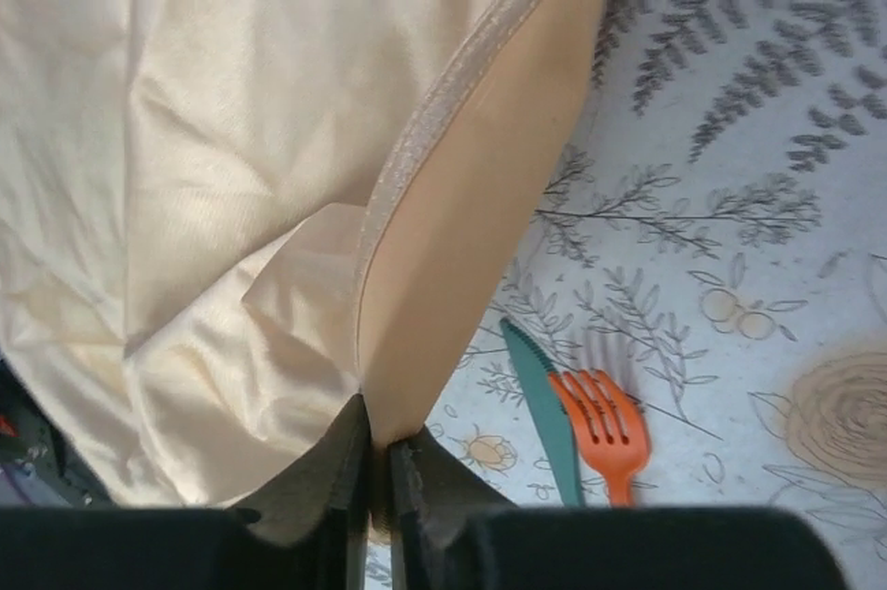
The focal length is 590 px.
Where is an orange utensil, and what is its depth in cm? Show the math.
Location: (603, 413)
Opposite edges: (579, 443), (641, 418)
Apparent size = sqrt((641 - 579)^2 + (443 - 418)^2) = 67 px
True size ≈ 2.2 cm
Distance from the camera = focal length * true size / apparent size = 590 * 2.2 / 67 = 19.4 cm
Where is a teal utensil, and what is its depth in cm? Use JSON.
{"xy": [535, 368], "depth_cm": 19.7}
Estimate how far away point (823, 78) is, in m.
0.127
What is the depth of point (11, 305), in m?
0.393
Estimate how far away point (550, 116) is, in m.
0.130
